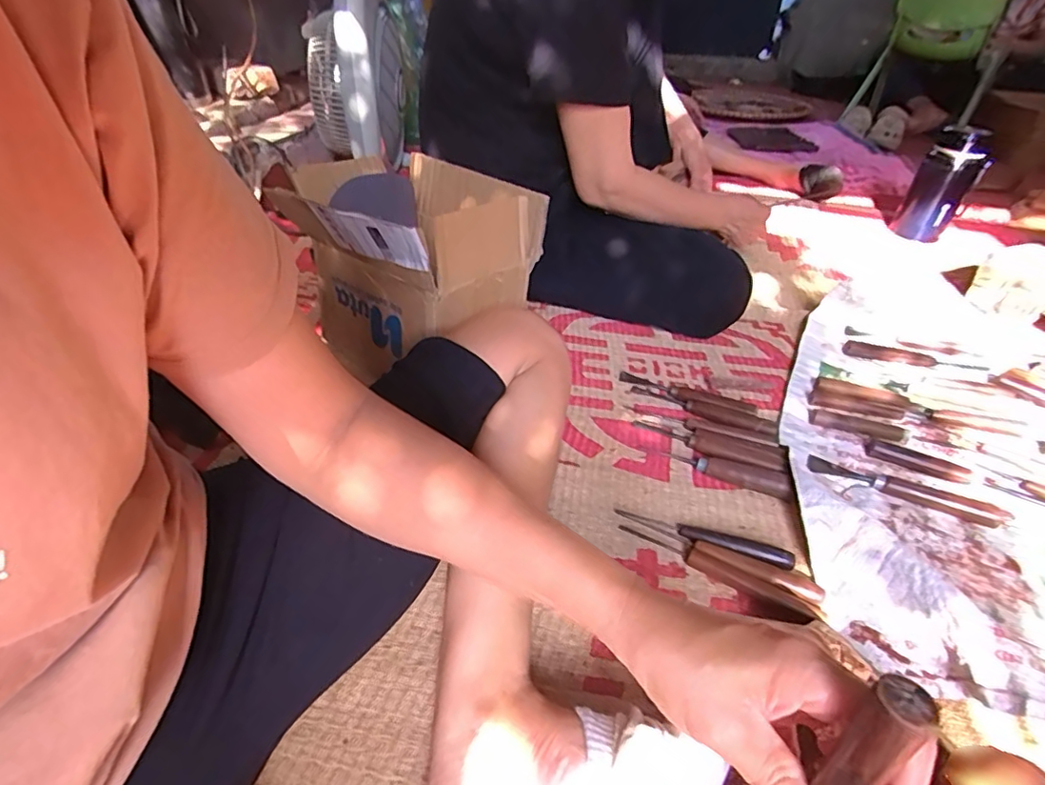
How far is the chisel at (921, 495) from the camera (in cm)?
57.2
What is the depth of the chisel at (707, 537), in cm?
52.1
